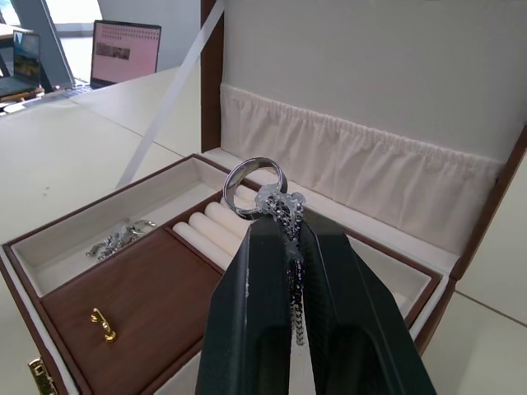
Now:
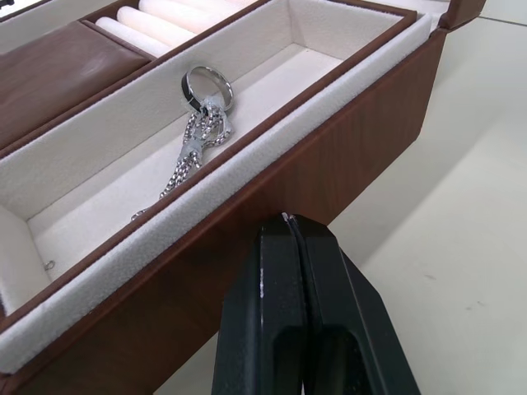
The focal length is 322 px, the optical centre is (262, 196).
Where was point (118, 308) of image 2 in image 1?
out of view
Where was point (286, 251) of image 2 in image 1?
on the gripper
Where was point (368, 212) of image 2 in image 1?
out of view
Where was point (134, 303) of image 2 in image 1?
out of view
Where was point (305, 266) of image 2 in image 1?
on the gripper
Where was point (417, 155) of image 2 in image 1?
out of view
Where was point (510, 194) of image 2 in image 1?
out of view
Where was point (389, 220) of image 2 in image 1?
out of view
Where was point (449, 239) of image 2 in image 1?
out of view
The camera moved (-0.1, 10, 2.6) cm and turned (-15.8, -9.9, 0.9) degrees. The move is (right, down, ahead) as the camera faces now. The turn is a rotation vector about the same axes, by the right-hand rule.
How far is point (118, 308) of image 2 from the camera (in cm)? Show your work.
In image 1: out of view, so can't triangulate
Estimated depth ≈ 7.4 cm
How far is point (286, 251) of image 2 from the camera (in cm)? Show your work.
In image 1: it moves with the camera, so can't triangulate
Estimated depth ≈ 7.4 cm
